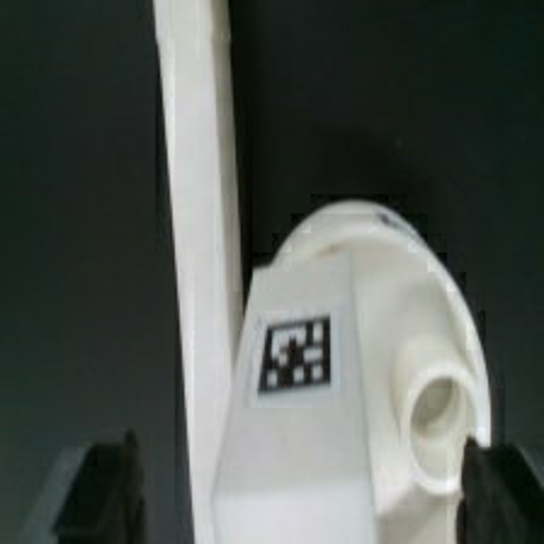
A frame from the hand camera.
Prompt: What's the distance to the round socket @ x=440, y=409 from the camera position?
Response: ~17.3cm

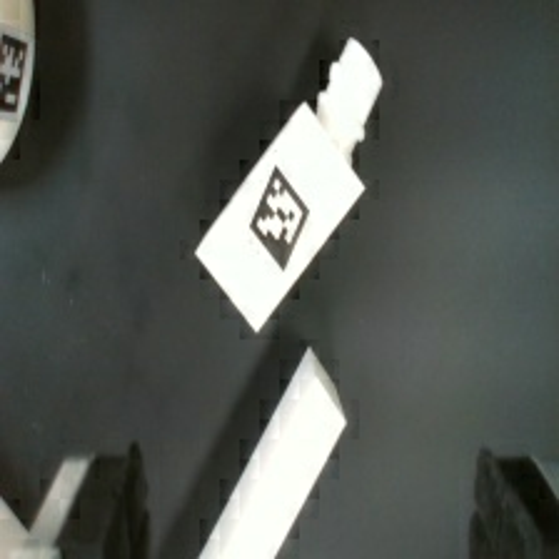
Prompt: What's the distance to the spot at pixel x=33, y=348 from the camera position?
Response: ~21.3cm

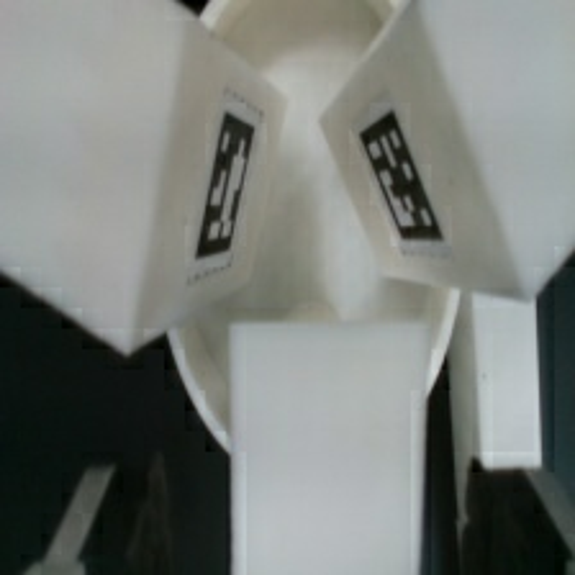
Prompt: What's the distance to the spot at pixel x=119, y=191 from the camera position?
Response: ~6.9cm

